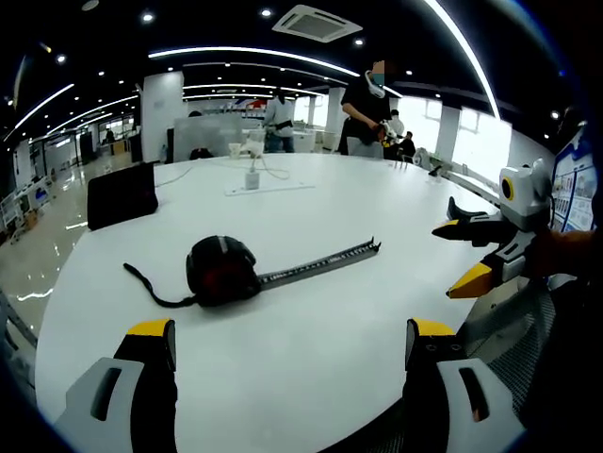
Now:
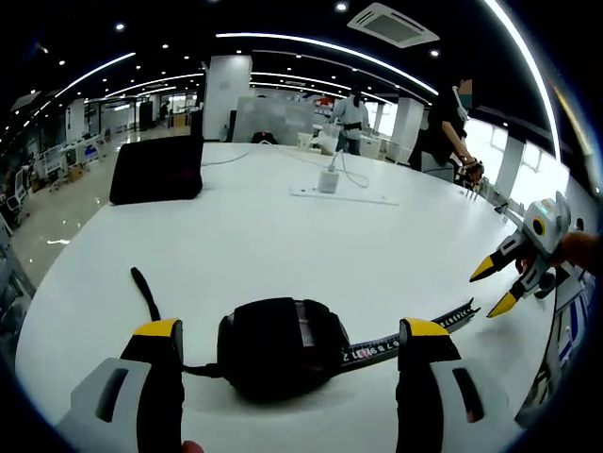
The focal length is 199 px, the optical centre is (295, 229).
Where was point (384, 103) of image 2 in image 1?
[316, 96]
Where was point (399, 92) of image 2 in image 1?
[328, 84]
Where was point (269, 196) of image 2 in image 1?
[209, 200]
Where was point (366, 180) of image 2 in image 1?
[286, 173]
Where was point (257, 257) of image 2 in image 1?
hidden
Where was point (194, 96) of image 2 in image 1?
[130, 120]
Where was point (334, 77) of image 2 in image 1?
[263, 80]
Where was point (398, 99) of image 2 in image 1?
[328, 90]
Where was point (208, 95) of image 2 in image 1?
[144, 117]
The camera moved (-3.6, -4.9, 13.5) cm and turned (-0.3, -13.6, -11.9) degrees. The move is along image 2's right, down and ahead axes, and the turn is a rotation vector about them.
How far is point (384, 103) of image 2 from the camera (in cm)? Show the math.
In image 1: (316, 96)
Lens distortion: too large to triangulate
Depth ~ 508.0 cm
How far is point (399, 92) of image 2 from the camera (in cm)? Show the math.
In image 1: (328, 84)
Lens distortion: too large to triangulate
Depth ~ 456.7 cm
